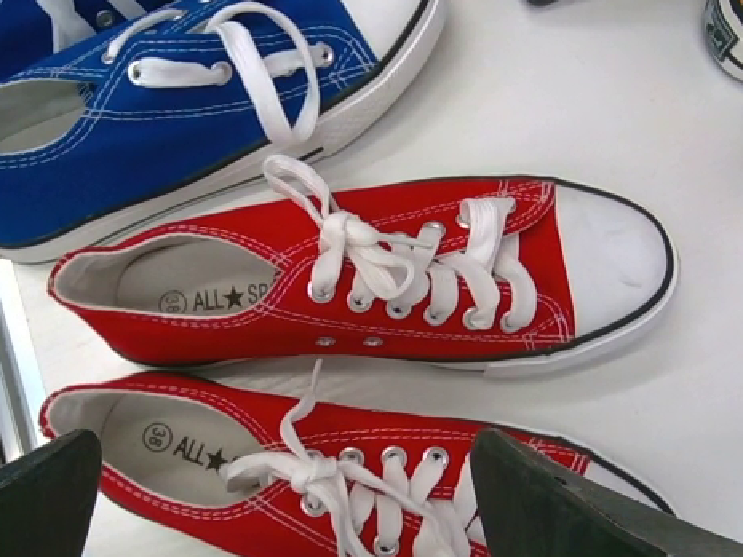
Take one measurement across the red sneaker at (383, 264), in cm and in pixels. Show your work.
True span ≈ 23.7 cm
Edge pixels: (66, 257), (677, 271)
Apparent span = √((677 - 66)² + (271 - 257)²) = 611 px
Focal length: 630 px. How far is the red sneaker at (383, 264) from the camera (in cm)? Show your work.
Depth = focal length · true span / apparent span = 630 · 23.7 / 611 = 24.4 cm
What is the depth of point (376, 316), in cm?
23.4
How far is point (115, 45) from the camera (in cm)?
25.5
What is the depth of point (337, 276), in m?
0.22
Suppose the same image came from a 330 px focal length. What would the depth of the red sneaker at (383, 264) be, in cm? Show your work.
Depth = focal length · true span / apparent span = 330 · 23.7 / 611 = 12.8 cm
